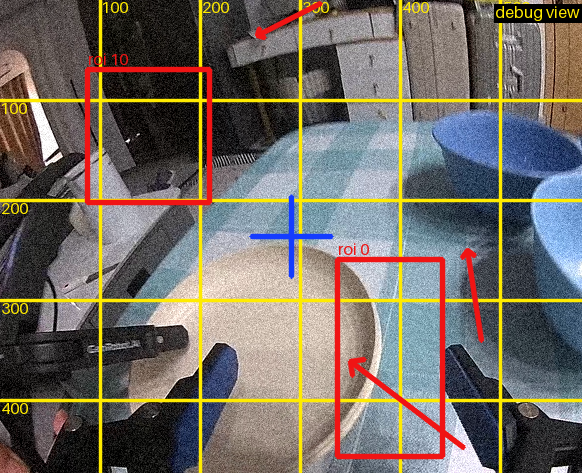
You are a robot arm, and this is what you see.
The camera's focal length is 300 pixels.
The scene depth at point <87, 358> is 11 centimetres.
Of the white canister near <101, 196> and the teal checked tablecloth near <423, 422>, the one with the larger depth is the white canister.
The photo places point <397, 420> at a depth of 16 centimetres.
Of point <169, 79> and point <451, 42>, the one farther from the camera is point <169, 79>.
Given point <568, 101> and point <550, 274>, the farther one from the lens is point <568, 101>.
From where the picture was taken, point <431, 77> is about 118 centimetres away.
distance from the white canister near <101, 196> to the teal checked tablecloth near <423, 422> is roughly 77 centimetres
